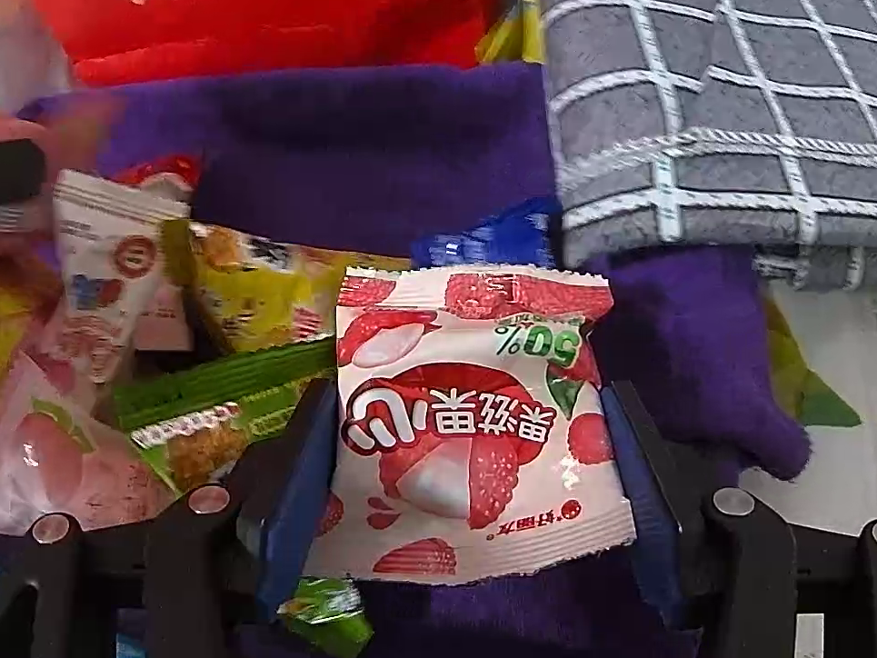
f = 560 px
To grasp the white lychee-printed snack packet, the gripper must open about 0.052 meters.
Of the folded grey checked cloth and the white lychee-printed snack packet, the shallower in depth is the white lychee-printed snack packet.
